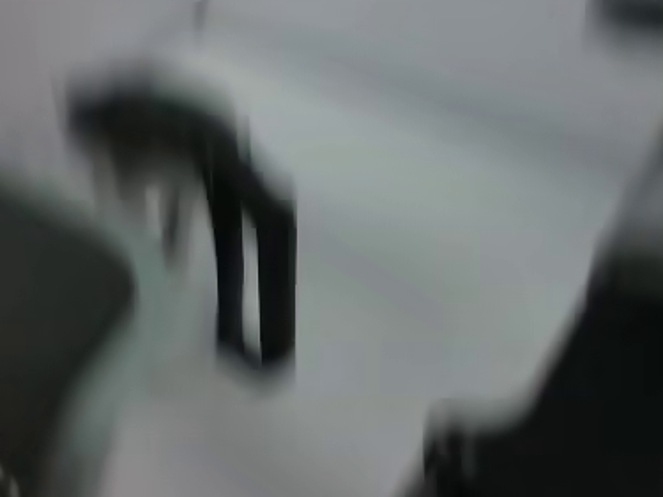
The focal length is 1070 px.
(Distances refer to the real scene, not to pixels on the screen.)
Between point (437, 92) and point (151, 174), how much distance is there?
1.515 feet

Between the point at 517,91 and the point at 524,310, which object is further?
the point at 517,91

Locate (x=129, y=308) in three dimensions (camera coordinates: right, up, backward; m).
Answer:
(-0.048, -0.014, -0.258)

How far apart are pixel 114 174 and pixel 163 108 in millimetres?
45

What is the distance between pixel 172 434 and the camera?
0.51m

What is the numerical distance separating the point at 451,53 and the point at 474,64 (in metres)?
0.02

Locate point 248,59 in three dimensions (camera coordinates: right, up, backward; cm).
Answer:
(-7.1, 16.2, -91.0)

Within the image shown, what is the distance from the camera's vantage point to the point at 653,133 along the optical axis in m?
0.86

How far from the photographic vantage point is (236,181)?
0.48 metres

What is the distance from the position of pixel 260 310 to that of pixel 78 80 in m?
0.30

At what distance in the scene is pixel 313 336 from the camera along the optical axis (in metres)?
0.60

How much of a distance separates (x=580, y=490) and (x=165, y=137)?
0.809 ft

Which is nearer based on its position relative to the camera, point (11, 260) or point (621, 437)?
point (11, 260)

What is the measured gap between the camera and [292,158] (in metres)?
0.78

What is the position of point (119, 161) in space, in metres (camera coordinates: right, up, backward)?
(-0.093, 0.038, -0.470)

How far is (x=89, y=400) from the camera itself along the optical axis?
222 mm

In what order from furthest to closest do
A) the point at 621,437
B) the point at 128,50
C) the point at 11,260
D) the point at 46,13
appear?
the point at 128,50, the point at 46,13, the point at 621,437, the point at 11,260

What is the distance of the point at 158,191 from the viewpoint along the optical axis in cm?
47.4

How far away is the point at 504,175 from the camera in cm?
83.8

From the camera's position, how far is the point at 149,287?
0.26m

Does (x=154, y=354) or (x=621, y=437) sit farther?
(x=621, y=437)

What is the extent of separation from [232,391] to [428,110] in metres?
0.42

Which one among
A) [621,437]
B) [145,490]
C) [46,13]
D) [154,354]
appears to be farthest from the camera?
[46,13]
